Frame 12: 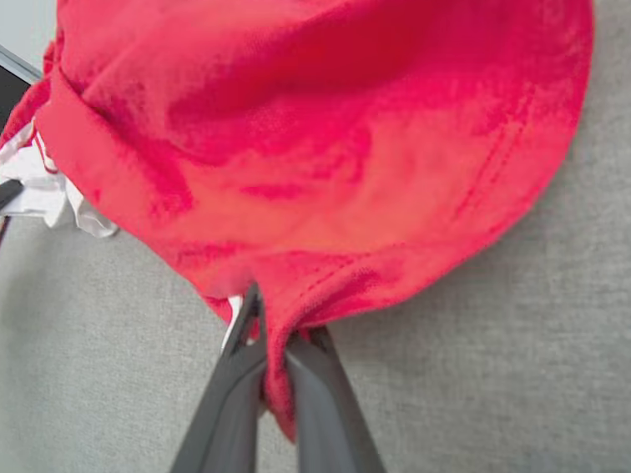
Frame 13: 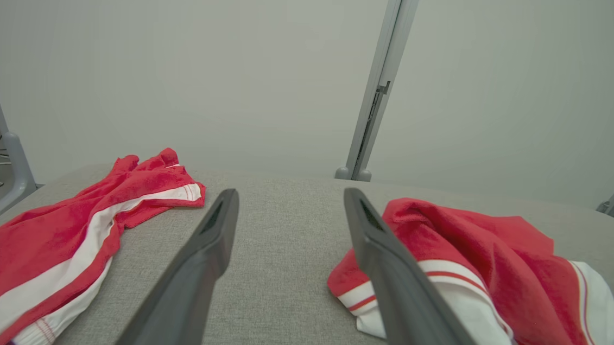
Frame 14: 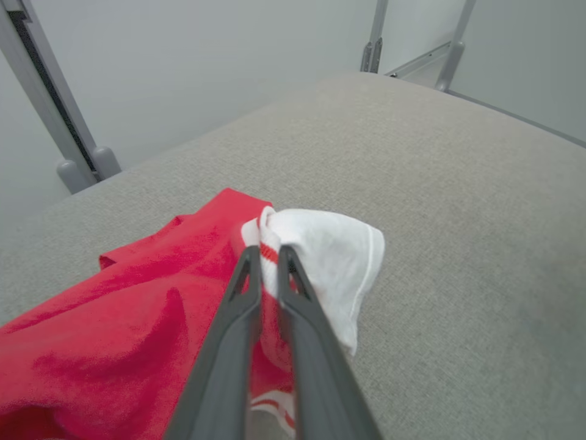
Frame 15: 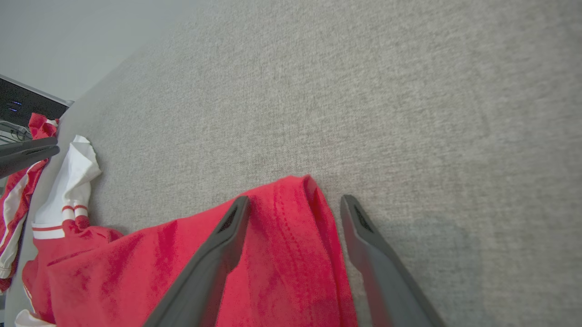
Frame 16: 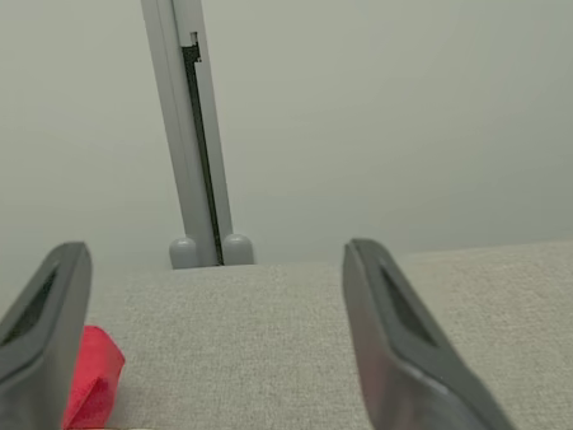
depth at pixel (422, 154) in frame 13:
32 in
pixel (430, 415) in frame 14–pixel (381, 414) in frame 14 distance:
1 in
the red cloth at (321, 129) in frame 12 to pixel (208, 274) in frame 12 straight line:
3 in
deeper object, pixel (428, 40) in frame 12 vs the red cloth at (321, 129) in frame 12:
The red cloth at (321, 129) in frame 12
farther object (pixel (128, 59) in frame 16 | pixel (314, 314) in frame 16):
Pixel (128, 59) in frame 16
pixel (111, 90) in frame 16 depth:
28 in
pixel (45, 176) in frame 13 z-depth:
29 in
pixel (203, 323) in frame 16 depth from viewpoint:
15 in
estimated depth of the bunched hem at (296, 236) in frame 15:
4 in
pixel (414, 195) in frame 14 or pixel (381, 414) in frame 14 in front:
Pixel (381, 414) in frame 14
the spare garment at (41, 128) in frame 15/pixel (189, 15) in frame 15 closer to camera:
Pixel (189, 15) in frame 15
